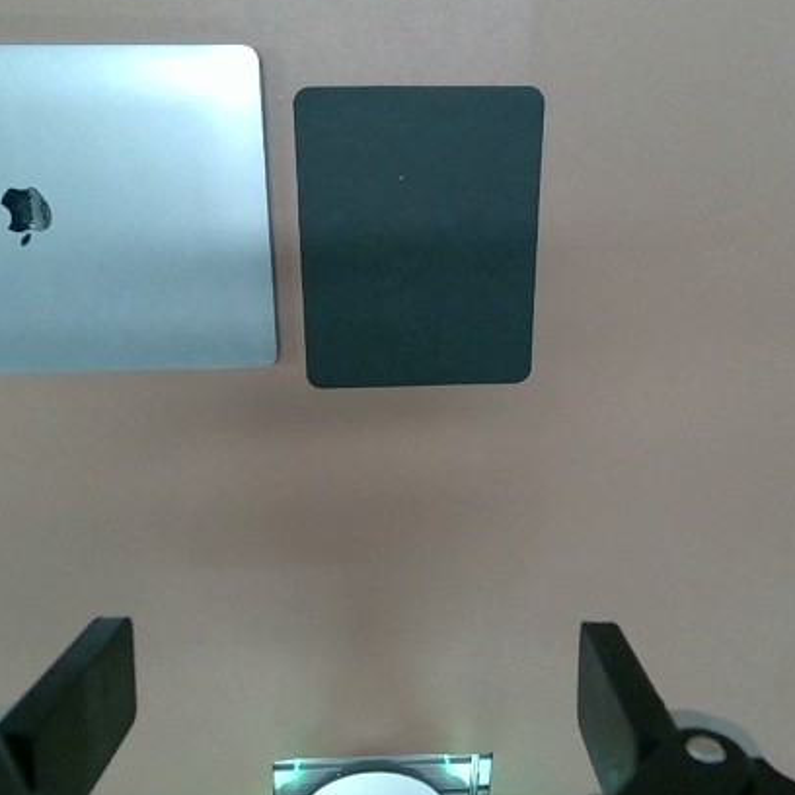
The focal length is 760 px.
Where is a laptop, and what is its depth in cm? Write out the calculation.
Position in the image: (6, 209)
Endpoints: (26, 45), (26, 371)
Size in the image = 371 - 45 = 326 px
True size ≈ 21.3 cm
Distance from the camera = focal length * true size / size in the image = 760 * 21.3 / 326 = 49.7 cm
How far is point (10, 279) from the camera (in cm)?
50.2
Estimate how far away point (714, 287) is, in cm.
54.3
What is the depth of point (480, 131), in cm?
49.6
